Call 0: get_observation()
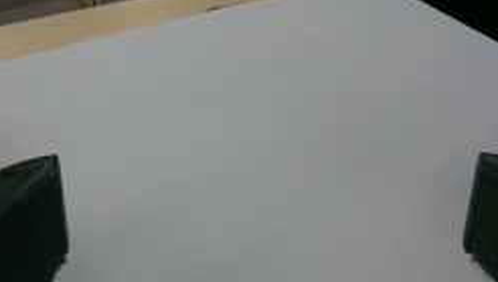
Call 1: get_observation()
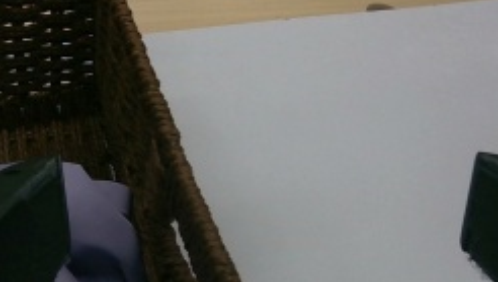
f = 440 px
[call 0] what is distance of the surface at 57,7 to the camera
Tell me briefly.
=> The depth of the surface at 57,7 is 179.9 centimeters.
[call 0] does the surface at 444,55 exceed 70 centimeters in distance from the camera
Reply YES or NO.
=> NO
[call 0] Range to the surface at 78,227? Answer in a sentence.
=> The distance from the camera to the surface at 78,227 is 28.9 centimeters.
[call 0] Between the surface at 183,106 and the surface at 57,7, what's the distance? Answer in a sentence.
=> The surface at 183,106 and the surface at 57,7 sit about 167.6 centimeters from each other.
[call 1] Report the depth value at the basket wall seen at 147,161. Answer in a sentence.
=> The depth of the basket wall seen at 147,161 is 19.1 centimeters.
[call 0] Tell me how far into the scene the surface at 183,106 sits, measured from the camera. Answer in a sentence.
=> The image puts the surface at 183,106 at a depth of 39.3 centimeters.
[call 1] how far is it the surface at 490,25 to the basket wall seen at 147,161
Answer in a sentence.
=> Between the surface at 490,25 and the basket wall seen at 147,161, the distance is 50.0 centimeters.
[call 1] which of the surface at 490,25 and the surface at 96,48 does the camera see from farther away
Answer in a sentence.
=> Out of the surface at 490,25 and the surface at 96,48, the one further from the camera is the surface at 490,25.
